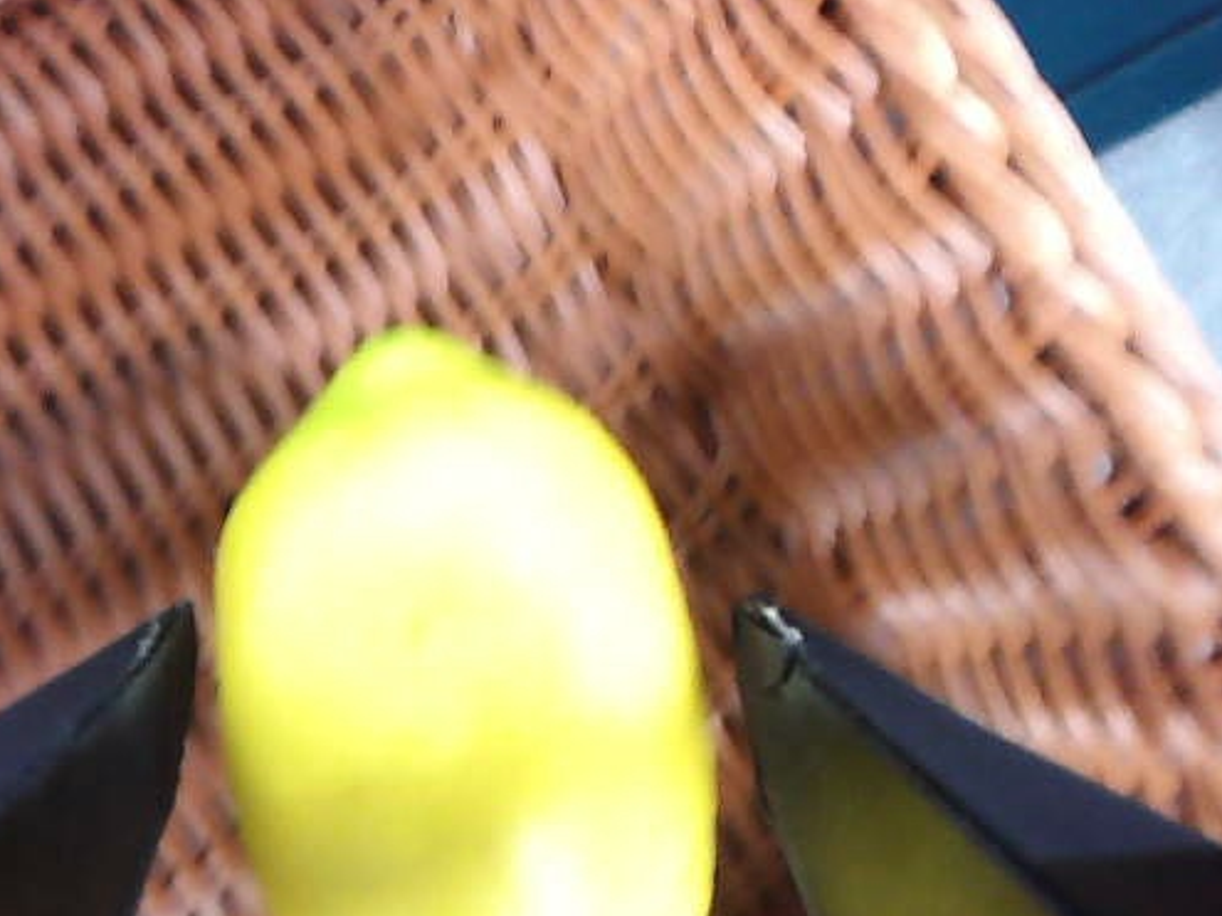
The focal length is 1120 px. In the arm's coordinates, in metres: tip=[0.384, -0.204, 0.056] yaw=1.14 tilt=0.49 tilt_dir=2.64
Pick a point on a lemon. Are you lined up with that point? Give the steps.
Lemon: pixel (470, 756)
Going straight down, the gripper lands at: (461, 620)
Error right in the picture ~ -0.001 m
Error up in the picture ~ -0.008 m
Picture right, in the arm's axes = (cos(yaw), sin(yaw)) = (cos(1.14), sin(1.14)) = (0.418, 0.909)
Picture up, in the arm's axes = (-sin(yaw), cos(yaw)) = (-0.909, 0.418)
Move = error right * picture right + error up * picture up = -0.001 * (0.418, 0.909) + (-0.008) * (-0.909, 0.418) = (0.007, -0.004) m
New position = tip + move = (0.384, -0.204) + (0.007, -0.004) = (0.391, -0.208) m
Length of the move = sqrt(0.007**2 + (-0.004)**2) = 0.008 m
Lined up (within 0.02 m)? 0.008 < 0.02, so yes
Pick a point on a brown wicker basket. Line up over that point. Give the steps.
Brown wicker basket: pixel (75, 124)
Going straight down, the gripper lands at: (461, 620)
Error right in the picture ~ -0.059 m
Error up in the picture ~ 0.075 m
Picture right, in the arm's axes = (cos(yaw), sin(yaw)) = (cos(1.14), sin(1.14)) = (0.418, 0.909)
Picture up, in the arm's axes = (-sin(yaw), cos(yaw)) = (-0.909, 0.418)
Move = error right * picture right + error up * picture up = -0.059 * (0.418, 0.909) + 0.075 * (-0.909, 0.418) = (-0.093, -0.022) m
New position = tip + move = (0.384, -0.204) + (-0.093, -0.022) = (0.291, -0.226) m
Length of the move = sqrt((-0.093)**2 + (-0.022)**2) = 0.096 m
Lined up already (within 0.02 m)? 0.096 >= 0.02, so no
